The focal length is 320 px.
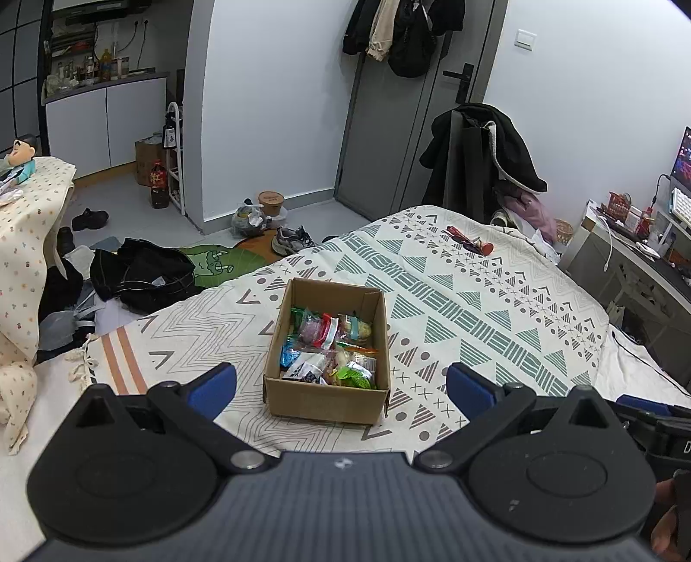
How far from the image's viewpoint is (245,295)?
0.586 metres

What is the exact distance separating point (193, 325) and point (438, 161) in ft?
3.466

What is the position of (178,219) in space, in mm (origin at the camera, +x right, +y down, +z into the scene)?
(-899, -376, 1572)

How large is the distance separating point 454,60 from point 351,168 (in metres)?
0.922

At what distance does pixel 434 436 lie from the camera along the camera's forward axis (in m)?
0.413

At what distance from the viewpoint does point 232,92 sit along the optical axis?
1.172 metres

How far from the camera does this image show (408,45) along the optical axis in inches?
46.00

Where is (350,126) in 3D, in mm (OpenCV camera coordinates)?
(49, -971, 1765)

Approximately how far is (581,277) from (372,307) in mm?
1151

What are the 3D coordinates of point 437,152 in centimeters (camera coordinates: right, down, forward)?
(37.2, -53.0, 114.6)

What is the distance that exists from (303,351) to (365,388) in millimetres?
124

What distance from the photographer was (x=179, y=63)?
203.6 cm

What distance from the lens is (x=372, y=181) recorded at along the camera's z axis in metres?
1.814

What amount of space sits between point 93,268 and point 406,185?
154.5cm

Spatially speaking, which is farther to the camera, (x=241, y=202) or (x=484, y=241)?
(x=241, y=202)

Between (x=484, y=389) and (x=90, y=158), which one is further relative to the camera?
(x=90, y=158)

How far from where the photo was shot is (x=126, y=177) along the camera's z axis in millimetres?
1879

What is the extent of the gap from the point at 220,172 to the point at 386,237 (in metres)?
0.990

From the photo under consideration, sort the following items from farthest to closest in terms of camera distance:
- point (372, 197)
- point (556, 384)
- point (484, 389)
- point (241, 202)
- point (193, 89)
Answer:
point (372, 197)
point (241, 202)
point (193, 89)
point (556, 384)
point (484, 389)

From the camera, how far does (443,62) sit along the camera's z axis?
3.962 ft

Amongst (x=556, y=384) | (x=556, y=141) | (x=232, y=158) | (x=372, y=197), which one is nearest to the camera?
(x=556, y=384)

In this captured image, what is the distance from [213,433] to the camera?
6.6 centimetres

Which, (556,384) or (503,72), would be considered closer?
(556,384)
